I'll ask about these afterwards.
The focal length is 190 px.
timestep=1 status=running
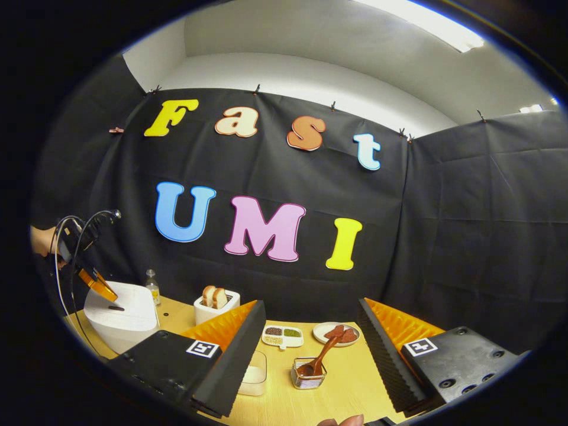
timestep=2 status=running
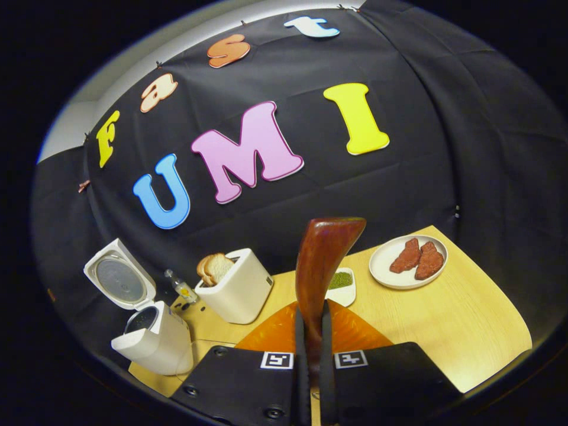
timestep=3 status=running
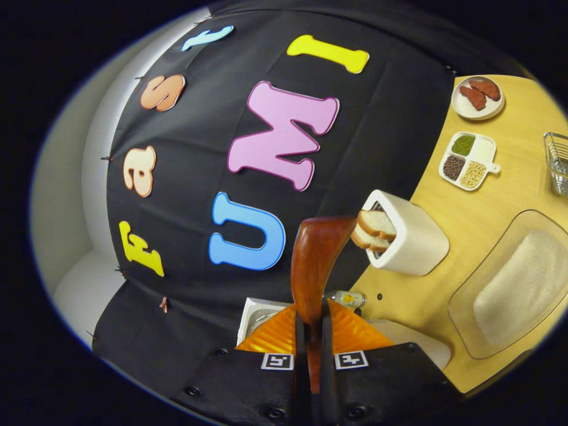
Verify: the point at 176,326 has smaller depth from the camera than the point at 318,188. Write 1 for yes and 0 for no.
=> 0
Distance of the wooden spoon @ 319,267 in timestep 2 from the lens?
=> 9.1 cm.
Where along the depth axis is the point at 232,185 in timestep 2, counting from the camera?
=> 66.7 cm.
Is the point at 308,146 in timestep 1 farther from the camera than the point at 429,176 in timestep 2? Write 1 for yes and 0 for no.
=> 1
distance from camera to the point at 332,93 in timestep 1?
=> 116.1 cm.
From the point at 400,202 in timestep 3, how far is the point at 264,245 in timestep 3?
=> 50.7 cm.
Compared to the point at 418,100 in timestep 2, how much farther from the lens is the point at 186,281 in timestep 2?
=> 36.5 cm.
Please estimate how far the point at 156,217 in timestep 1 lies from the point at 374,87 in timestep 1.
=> 203.7 cm.
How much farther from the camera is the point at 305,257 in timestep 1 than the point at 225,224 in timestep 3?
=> 20.8 cm.
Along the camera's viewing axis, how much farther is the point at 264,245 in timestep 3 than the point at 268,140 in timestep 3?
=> 13.6 cm.
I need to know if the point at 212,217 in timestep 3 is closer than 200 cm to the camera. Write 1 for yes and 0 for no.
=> 1
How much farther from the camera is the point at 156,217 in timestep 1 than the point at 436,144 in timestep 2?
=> 31.5 cm.
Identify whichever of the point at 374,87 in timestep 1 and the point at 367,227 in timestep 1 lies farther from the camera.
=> The point at 374,87 in timestep 1.
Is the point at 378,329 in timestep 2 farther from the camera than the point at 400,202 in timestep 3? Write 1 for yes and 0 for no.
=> 0
